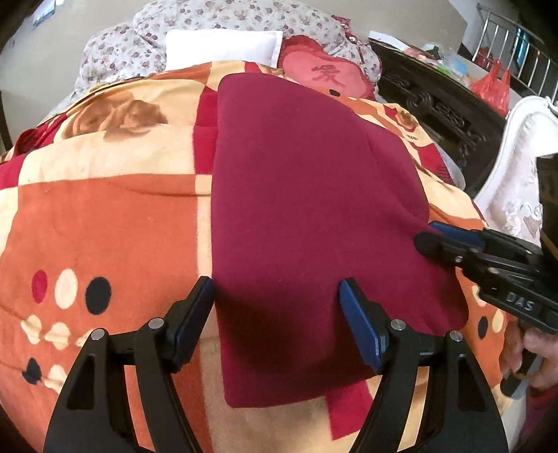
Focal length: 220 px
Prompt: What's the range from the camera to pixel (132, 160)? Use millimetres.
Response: 170 millimetres

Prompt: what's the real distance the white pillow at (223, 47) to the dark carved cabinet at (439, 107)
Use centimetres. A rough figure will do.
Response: 97 centimetres

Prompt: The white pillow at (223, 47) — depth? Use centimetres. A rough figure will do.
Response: 52 centimetres

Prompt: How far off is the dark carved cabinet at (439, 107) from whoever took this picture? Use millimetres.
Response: 711 millimetres

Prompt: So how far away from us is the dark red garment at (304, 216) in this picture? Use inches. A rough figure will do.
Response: 5 inches

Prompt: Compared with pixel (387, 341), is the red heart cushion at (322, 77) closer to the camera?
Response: nope

